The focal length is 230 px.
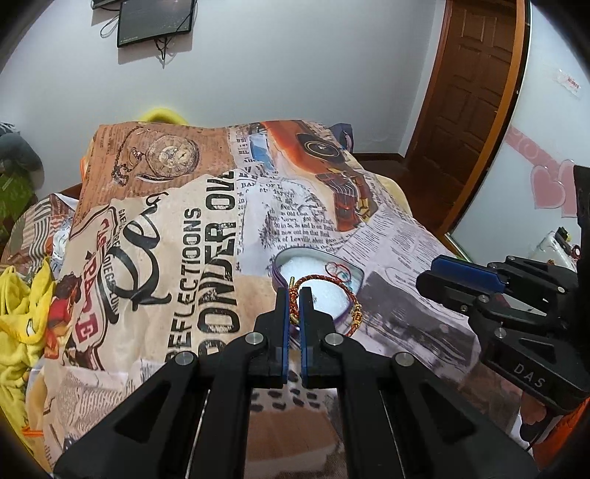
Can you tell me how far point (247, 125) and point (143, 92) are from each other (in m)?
0.754

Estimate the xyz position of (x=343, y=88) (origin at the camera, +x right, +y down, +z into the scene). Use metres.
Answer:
(0.332, -1.040, 1.318)

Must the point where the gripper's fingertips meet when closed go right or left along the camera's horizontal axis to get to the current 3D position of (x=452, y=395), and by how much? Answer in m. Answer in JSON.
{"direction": "right", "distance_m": 0.048}

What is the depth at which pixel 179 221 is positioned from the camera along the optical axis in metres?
0.267

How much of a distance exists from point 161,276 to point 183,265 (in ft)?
0.100

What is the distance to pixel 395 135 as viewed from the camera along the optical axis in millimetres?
1841

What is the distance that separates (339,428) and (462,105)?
205.4 centimetres

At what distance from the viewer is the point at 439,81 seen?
4.244 feet

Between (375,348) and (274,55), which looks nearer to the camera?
(375,348)

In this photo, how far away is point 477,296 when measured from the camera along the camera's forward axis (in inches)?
3.62

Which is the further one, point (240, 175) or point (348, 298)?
point (240, 175)

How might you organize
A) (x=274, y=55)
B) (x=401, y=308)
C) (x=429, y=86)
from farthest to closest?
(x=429, y=86) > (x=274, y=55) > (x=401, y=308)

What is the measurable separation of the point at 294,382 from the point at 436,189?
2.052 meters

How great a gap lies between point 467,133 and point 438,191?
604mm

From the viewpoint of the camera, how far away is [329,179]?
483 mm

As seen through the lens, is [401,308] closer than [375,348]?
No

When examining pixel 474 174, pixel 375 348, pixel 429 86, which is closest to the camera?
pixel 375 348

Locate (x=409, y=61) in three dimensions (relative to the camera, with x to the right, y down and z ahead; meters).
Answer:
(0.944, -1.461, 1.276)

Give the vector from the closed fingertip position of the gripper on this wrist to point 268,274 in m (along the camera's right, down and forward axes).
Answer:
(-0.033, 0.009, 0.135)

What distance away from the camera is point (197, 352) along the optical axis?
0.523 feet

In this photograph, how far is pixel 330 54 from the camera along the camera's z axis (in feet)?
3.573

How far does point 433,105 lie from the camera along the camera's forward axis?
1.456 m

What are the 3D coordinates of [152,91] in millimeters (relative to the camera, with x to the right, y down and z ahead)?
(-763, -780, 837)

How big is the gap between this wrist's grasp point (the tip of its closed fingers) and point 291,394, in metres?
0.097

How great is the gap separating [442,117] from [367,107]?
684mm

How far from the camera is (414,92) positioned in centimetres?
154.2

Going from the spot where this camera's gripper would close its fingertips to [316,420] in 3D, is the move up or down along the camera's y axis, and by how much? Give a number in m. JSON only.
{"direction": "down", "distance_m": 0.111}
